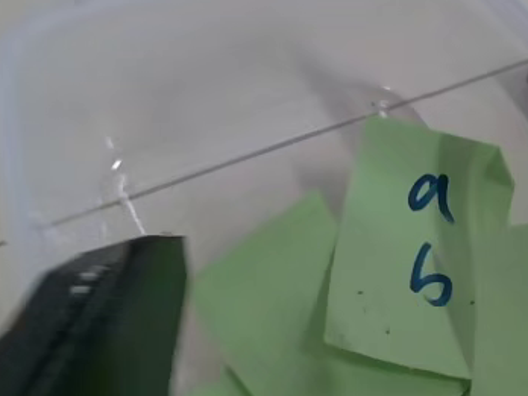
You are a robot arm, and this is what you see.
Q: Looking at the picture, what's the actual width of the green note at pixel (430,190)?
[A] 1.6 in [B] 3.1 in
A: [A]
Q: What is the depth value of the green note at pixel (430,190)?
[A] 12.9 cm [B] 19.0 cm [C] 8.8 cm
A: [B]
